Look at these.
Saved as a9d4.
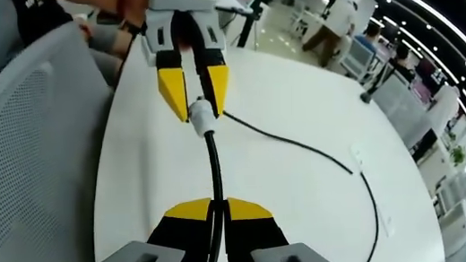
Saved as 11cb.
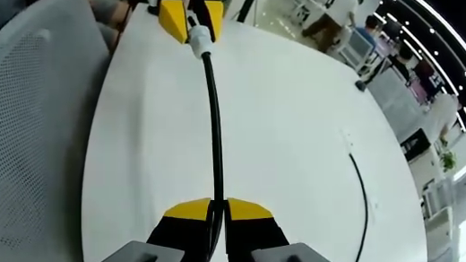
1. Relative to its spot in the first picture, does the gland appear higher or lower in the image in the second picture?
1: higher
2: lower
1
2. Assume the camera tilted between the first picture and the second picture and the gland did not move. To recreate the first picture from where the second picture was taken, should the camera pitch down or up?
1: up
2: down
1
